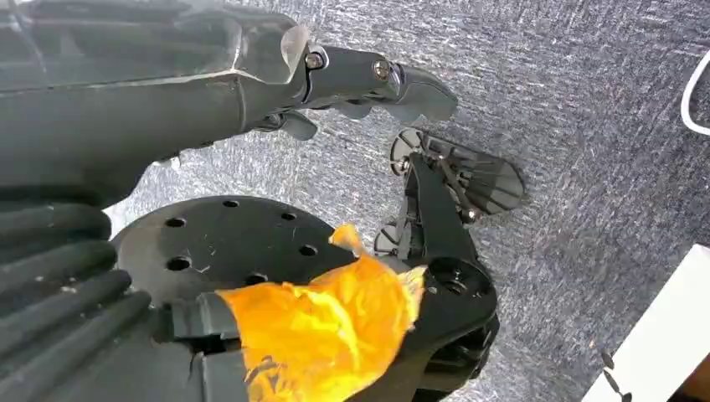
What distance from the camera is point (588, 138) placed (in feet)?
1.659

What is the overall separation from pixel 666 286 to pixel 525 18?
429mm

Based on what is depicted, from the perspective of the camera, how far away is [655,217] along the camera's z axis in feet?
1.600

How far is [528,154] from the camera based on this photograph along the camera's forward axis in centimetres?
55.0

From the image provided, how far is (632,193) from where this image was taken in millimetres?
495

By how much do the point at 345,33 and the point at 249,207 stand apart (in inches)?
22.12

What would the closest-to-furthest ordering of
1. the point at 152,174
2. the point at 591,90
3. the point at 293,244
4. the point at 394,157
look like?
1. the point at 293,244
2. the point at 591,90
3. the point at 394,157
4. the point at 152,174

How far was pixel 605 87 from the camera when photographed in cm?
48.1

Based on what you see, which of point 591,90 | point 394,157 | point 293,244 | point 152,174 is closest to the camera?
point 293,244

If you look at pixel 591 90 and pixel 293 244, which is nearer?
pixel 293 244

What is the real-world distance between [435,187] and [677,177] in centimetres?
32.6

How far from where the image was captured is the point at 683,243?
480 mm

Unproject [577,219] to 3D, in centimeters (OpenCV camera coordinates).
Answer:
(32.6, 2.5, 53.8)

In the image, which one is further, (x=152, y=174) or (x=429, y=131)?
(x=152, y=174)

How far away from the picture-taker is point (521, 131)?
0.548 metres

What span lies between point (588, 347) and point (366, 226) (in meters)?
0.441

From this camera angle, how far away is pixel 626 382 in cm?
48.6

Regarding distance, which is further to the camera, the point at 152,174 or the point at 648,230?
the point at 152,174

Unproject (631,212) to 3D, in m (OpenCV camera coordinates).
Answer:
(0.381, 0.014, 0.500)

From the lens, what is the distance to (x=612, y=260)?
52.9 cm

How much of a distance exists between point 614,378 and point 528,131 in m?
0.364

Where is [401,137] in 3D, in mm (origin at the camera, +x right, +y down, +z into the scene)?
(72, -116, 642)

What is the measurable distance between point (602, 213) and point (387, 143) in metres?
0.363
